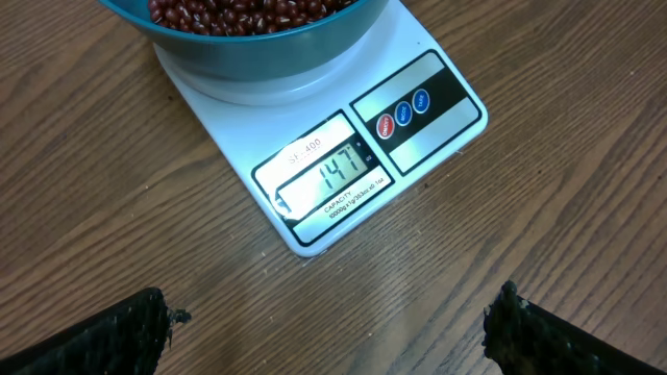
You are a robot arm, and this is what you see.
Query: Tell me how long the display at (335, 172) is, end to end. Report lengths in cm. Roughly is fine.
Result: 5cm
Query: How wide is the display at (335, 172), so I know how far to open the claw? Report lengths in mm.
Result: 21mm
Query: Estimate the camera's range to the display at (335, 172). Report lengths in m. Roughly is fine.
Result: 0.20m
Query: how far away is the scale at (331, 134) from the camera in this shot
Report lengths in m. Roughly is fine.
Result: 0.21m
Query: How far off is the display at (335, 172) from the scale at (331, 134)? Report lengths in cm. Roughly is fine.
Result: 2cm
